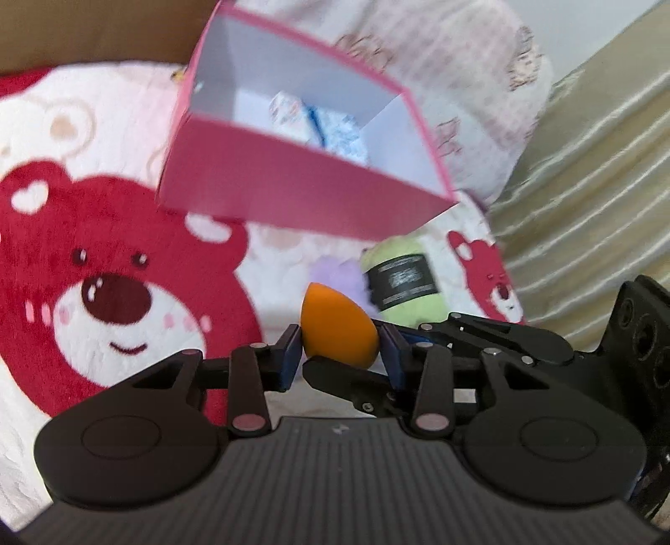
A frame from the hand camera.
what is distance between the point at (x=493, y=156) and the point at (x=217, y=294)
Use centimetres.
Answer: 55.0 centimetres
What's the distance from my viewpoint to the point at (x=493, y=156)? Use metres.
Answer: 0.533 metres
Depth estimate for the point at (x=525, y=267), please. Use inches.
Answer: 30.3 inches
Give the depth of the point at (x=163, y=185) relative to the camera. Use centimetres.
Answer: 20.3 centimetres
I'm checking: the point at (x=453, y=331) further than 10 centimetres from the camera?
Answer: yes
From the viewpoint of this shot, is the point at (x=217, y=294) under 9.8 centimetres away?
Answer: no
